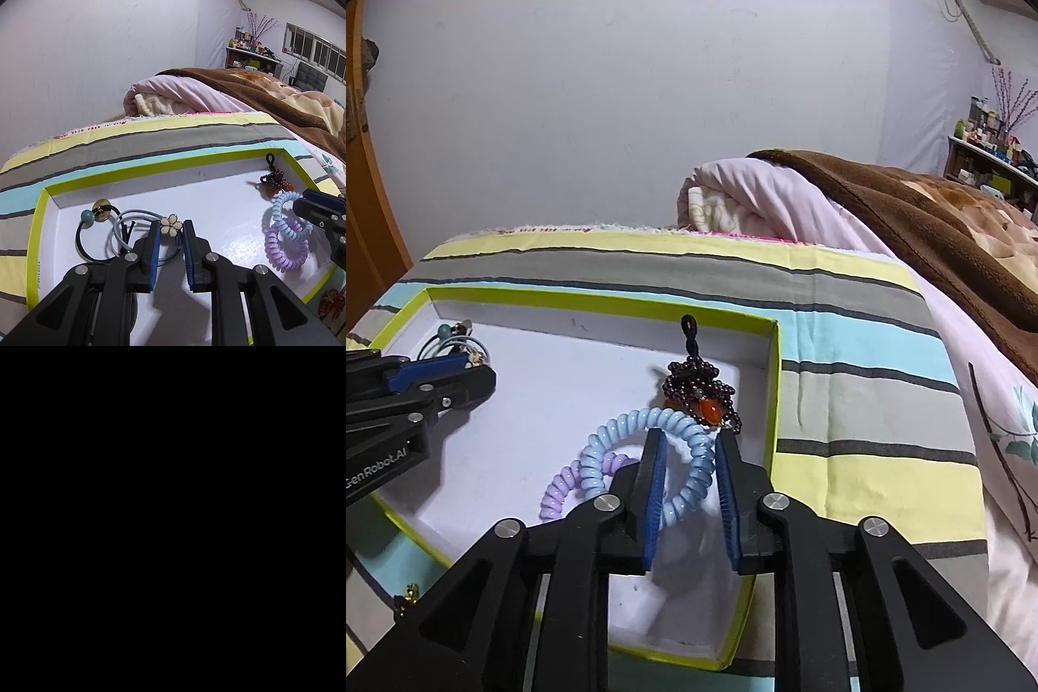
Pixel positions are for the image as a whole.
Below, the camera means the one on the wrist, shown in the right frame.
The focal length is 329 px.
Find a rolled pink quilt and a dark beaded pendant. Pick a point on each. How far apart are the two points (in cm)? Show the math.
Rolled pink quilt: pixel (743, 196), depth ≈ 45.5 cm
Dark beaded pendant: pixel (698, 385), depth ≈ 14.5 cm
Difference in the image plane ≈ 27.1 cm
Depth difference = 45.5 - 14.5 = 31.0 cm
Distance = sqrt(difference in the image plane^2 + depth difference^2) = sqrt(27.1^2 + 31.0^2) = 41.2 cm
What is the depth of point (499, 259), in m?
0.286
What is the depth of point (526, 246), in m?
0.299
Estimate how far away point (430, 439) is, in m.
0.145
